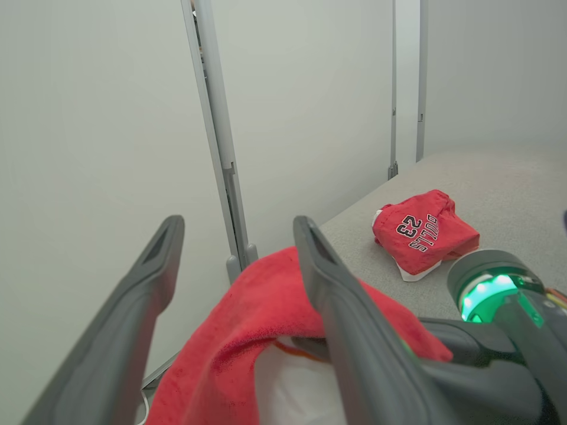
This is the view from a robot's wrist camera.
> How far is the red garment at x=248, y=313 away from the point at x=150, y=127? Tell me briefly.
My estimate is 0.57 metres.
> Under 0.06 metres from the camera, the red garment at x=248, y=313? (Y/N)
N
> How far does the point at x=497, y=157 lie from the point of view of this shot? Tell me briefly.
I'd say 0.98 metres.
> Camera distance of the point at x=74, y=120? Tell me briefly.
I'd estimate 0.46 metres.
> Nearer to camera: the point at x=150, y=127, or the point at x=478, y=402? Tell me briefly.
I'd say the point at x=478, y=402.
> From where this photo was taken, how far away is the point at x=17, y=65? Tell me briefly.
Looks like 0.38 metres.
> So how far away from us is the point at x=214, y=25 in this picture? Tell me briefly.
Maybe 0.64 metres.
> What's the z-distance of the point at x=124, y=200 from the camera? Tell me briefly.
Roughly 0.56 metres from the viewpoint.
